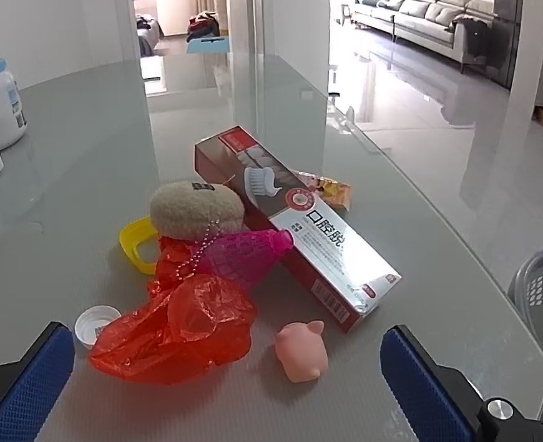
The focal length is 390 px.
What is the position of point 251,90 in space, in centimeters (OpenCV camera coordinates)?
(-3.9, -27.2, 76.9)

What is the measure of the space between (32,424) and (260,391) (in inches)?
7.75

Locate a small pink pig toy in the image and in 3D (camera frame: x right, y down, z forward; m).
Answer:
(301,351), at (0.021, 0.087, 0.245)

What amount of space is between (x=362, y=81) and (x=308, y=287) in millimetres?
3462

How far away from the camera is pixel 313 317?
0.995ft

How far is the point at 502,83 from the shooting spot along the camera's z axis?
11.777 feet

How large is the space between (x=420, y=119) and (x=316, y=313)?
2709 millimetres

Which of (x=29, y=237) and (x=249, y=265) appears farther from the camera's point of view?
(x=29, y=237)

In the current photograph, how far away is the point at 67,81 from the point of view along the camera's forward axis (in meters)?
0.939

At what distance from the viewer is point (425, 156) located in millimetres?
2166

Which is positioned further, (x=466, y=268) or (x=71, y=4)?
(x=71, y=4)

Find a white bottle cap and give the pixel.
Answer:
(97, 326)

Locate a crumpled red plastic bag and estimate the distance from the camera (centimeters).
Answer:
(175, 338), 20.0 centimeters

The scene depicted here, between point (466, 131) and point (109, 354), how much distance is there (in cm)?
287.8

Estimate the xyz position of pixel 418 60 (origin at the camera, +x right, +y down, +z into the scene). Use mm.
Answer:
(1854, -1940, 4191)

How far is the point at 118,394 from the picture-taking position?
0.239m

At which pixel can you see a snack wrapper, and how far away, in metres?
(332, 191), 0.425 metres

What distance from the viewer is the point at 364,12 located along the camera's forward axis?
5653 millimetres

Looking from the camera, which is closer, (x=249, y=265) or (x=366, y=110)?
(x=249, y=265)

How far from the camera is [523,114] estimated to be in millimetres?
2952

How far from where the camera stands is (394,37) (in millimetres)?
5168

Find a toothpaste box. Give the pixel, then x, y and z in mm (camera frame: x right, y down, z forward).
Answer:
(296,225), at (19, 3, 302)
